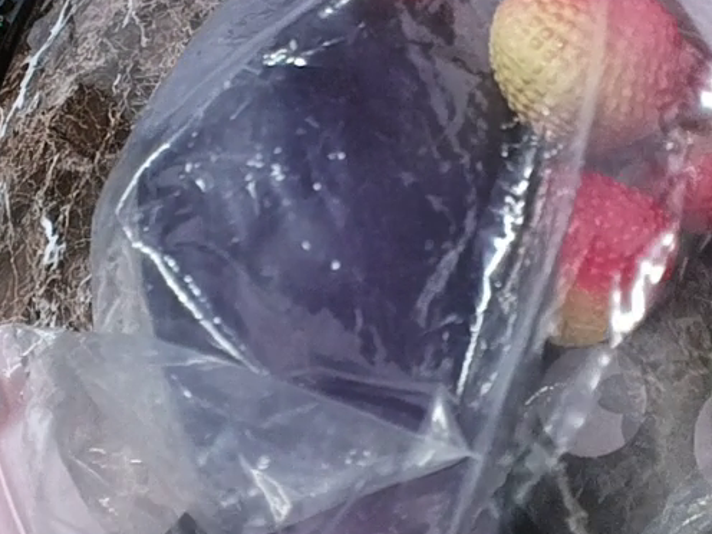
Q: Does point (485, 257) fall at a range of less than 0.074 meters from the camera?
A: no
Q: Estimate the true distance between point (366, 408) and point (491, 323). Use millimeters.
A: 34
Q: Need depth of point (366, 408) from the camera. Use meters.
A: 0.109
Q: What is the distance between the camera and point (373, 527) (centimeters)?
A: 9.7
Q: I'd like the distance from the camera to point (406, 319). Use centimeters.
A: 11.6
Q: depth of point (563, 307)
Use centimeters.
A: 9.5
